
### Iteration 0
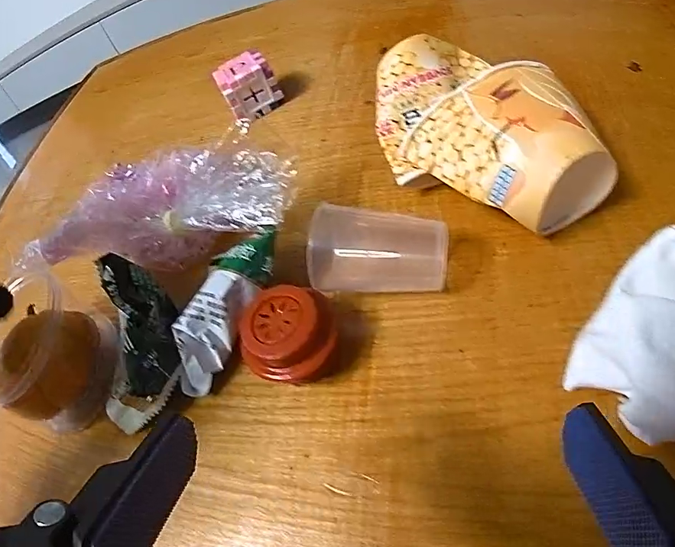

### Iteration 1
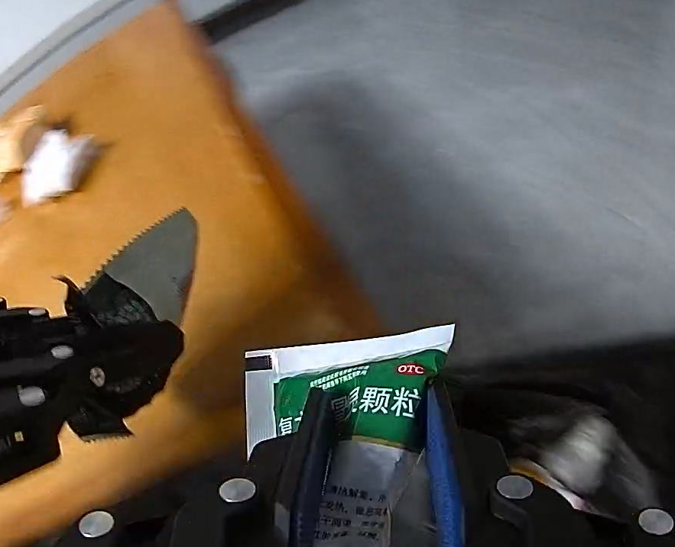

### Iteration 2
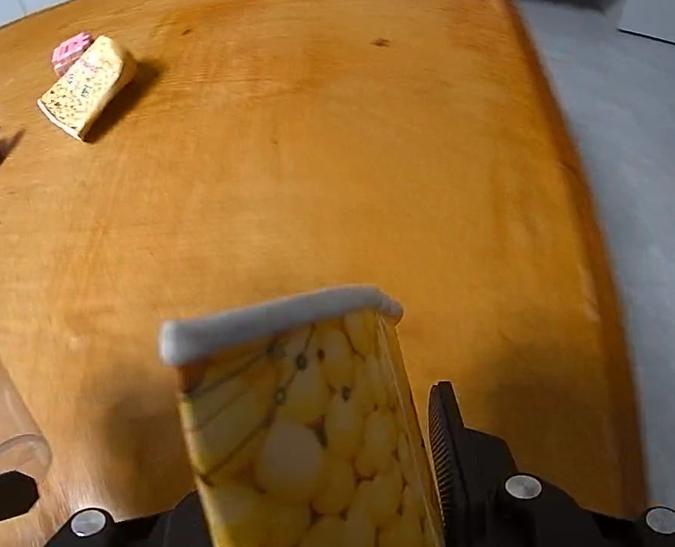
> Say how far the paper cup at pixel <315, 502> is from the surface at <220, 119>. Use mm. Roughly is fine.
298 mm
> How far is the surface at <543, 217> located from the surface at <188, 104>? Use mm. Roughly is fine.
259 mm
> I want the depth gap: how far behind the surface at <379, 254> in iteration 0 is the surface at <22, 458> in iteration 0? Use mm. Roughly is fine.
33 mm
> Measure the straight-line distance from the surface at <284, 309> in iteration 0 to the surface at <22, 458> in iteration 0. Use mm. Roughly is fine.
200 mm
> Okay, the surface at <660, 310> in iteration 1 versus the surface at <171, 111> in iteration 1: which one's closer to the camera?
the surface at <171, 111> in iteration 1
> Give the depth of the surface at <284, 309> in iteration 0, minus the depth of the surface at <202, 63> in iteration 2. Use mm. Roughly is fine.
-165 mm
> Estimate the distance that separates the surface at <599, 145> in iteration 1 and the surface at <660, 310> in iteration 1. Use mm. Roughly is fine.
352 mm
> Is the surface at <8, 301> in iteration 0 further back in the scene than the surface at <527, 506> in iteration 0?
yes
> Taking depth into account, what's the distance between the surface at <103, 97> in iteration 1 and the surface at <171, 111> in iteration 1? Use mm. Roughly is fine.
164 mm
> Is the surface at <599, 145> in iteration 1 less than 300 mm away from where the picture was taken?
no
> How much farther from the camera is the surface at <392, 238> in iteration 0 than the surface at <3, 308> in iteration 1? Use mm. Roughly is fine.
46 mm
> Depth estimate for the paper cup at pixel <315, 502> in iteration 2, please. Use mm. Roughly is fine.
56 mm
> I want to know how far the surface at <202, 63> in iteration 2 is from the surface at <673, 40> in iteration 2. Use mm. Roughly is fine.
1426 mm
